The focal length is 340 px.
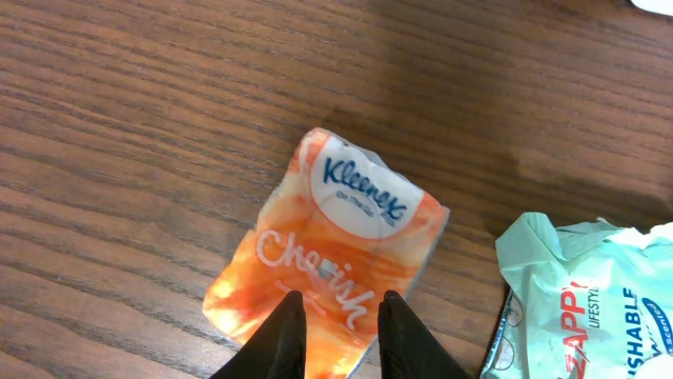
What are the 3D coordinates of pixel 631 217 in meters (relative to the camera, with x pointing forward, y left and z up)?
(0.142, -0.123, -0.011)

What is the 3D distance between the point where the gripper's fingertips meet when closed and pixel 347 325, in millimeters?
19

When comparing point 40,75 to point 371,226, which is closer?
point 371,226

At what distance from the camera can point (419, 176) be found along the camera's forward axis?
0.139m

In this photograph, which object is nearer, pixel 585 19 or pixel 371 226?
pixel 371 226

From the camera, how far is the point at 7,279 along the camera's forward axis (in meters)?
0.134

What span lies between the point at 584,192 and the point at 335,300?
113 millimetres

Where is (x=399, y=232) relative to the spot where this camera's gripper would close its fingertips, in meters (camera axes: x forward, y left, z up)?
(0.016, -0.021, 0.020)

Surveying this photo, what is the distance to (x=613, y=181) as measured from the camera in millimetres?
142

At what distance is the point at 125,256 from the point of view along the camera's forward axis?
13.5cm

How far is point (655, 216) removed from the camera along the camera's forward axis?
0.142 meters

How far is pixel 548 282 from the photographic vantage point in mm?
106

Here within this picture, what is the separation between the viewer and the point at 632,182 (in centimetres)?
14.2

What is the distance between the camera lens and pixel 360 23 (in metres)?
0.139

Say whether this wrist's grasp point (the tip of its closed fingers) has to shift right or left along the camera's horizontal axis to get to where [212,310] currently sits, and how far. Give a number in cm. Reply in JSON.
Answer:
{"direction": "left", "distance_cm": 4.1}

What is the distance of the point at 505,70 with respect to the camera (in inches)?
5.56

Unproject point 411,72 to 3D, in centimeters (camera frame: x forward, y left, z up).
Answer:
(14.0, -3.0, 4.8)

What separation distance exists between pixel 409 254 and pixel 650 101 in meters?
0.127

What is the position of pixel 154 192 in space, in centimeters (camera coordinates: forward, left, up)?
(13.6, 7.4, -0.1)

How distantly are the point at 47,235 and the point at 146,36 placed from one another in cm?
8.9

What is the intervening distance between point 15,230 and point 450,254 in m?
0.174

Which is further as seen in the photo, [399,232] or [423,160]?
[423,160]

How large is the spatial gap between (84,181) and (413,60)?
0.141 metres

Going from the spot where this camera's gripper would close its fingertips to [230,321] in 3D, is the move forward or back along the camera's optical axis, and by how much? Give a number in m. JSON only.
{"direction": "forward", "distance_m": 0.018}
